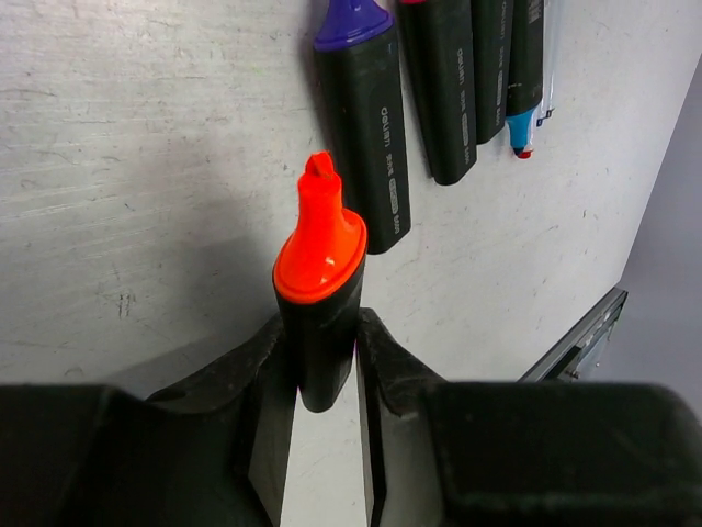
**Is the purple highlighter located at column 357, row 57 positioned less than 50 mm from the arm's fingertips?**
no

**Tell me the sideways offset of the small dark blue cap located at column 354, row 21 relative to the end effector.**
right: 8 mm

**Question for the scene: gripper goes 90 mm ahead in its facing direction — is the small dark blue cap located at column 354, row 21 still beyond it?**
no

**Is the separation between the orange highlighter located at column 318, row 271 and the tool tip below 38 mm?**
no

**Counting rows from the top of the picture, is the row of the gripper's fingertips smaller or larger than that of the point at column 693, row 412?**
smaller

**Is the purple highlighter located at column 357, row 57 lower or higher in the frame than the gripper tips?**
higher

